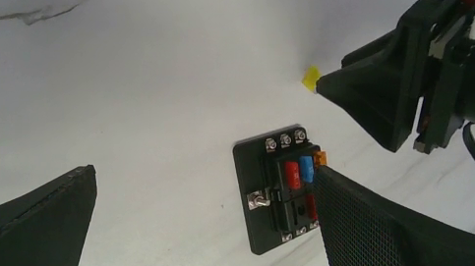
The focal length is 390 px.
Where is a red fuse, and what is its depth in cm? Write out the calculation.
Pixel: (292, 167)
Edges: (291, 161), (295, 189)
Size in pixels = √((295 − 291)² + (189 − 161)²) = 28 px
Actual size ≈ 2.0 cm
Depth = focal length × actual size / size in pixels = 390 × 2.0 / 28 = 27.9 cm
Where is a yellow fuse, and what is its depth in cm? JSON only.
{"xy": [312, 76], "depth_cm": 32.4}
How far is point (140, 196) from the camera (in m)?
0.25
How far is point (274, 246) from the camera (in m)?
0.30
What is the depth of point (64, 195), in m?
0.12
